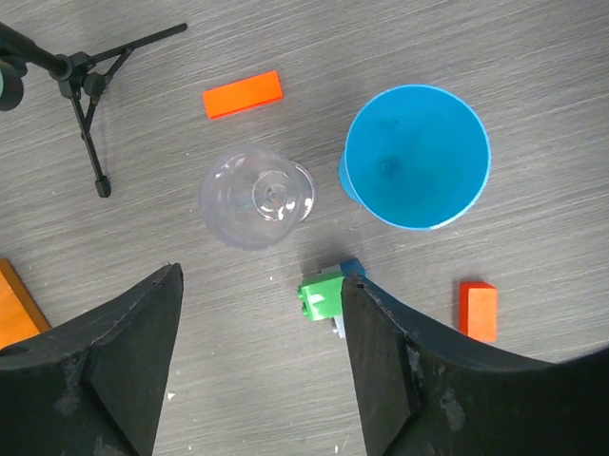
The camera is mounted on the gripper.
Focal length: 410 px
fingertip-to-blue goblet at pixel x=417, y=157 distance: 221 mm
